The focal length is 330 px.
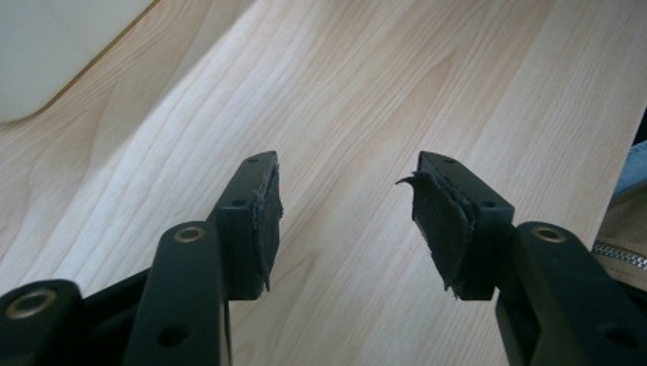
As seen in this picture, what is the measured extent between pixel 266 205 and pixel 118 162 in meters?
0.112

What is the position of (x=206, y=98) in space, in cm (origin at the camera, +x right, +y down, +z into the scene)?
(-6.2, -4.5, 17.5)

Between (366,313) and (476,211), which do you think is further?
(366,313)

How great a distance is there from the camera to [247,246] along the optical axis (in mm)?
80

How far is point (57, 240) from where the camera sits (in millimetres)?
149

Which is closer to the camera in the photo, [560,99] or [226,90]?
[226,90]

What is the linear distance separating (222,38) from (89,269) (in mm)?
135

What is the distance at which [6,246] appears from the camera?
146 millimetres

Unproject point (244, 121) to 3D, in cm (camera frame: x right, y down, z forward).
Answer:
(-4.1, -3.3, 17.5)

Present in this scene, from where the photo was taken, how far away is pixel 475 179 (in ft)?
0.295

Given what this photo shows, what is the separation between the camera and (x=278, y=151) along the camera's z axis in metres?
0.173

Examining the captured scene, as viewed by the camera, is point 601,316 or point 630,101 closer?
point 601,316

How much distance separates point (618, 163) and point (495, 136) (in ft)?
0.257

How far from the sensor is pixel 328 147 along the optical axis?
0.177 meters

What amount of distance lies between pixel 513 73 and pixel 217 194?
189mm

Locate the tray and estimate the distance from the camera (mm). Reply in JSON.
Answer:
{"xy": [54, 52], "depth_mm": 164}

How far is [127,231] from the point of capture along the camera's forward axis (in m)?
0.154

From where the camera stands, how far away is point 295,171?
6.73 inches
